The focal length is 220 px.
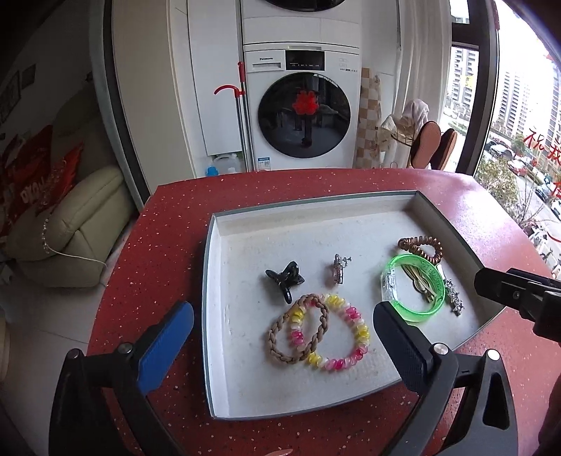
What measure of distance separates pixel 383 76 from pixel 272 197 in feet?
4.167

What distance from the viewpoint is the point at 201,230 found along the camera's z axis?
28.2 centimetres

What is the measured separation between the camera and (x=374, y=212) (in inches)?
11.13

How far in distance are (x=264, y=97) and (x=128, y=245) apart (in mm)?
981

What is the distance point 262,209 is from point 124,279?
0.203 meters

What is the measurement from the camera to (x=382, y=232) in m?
0.258

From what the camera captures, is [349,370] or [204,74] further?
[204,74]

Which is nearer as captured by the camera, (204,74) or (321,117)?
(204,74)

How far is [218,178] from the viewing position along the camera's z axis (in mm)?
380

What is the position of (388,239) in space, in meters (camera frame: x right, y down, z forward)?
(0.132, 0.000, 0.249)

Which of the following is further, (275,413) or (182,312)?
(275,413)

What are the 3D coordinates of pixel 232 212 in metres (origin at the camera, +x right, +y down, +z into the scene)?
(-0.058, -0.033, 0.246)

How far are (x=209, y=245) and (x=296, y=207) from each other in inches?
4.39

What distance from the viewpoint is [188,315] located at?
103 millimetres

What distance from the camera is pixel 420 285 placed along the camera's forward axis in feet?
0.638

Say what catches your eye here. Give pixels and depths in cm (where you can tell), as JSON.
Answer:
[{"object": "cream sofa", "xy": [70, 231]}, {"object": "brown braided band", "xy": [298, 328]}, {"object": "brown spiral tie", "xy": [422, 247]}, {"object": "red-handled mop", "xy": [240, 116], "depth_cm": 80.5}, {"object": "shallow white tray", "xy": [245, 245], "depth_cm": 25.2}, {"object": "red speckled table", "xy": [150, 245], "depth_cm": 26.5}]

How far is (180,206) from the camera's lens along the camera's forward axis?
32.7 centimetres

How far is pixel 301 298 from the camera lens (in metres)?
0.184
